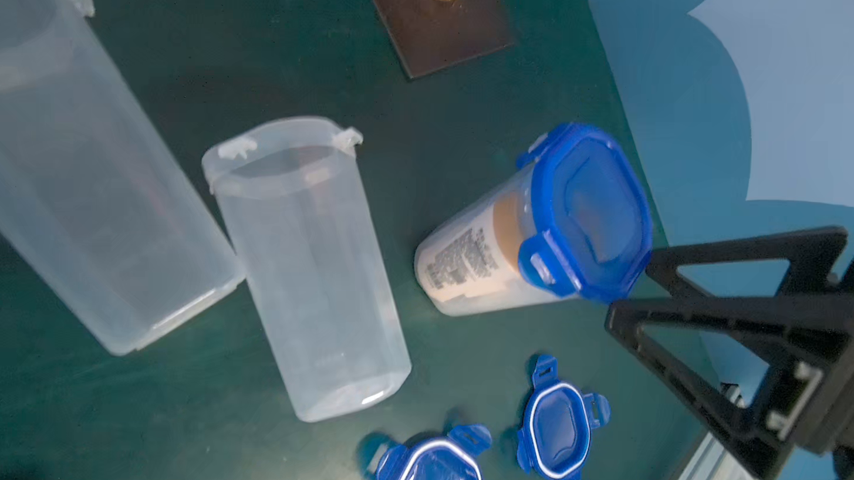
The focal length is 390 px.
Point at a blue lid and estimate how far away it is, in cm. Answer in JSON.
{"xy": [587, 251], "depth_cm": 19.8}
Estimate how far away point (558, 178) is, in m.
0.193
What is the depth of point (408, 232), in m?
0.305
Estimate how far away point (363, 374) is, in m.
0.211
